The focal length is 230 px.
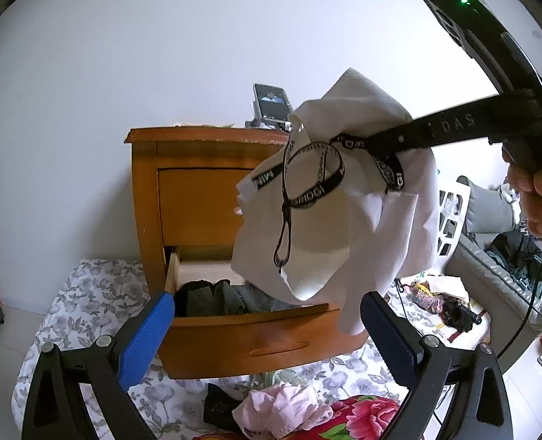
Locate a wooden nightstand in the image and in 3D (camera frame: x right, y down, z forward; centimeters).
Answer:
[193,189], at (-13.5, -5.4, 37.8)

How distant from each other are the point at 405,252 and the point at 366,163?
75mm

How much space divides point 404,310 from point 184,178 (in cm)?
78.5

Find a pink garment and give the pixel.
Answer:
(282, 411)

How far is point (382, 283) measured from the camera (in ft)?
0.52

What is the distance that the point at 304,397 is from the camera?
27.5 cm

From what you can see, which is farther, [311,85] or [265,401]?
[311,85]

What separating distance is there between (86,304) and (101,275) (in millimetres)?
159

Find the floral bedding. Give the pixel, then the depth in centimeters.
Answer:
(92, 300), 52.2 centimeters

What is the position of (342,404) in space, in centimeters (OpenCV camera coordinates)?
(12.7, 31.7, 28.2)

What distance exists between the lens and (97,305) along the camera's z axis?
509 mm

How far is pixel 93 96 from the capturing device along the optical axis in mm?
515

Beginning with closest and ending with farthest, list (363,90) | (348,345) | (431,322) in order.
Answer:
(363,90), (348,345), (431,322)

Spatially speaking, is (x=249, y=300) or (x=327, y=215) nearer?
(x=327, y=215)

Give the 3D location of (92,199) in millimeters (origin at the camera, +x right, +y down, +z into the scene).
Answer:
(-660, -83, 650)

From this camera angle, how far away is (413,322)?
0.61m

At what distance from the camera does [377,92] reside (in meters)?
0.14

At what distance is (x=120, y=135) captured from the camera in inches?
23.77

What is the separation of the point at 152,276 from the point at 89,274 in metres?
0.48

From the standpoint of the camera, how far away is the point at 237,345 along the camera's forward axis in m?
0.28
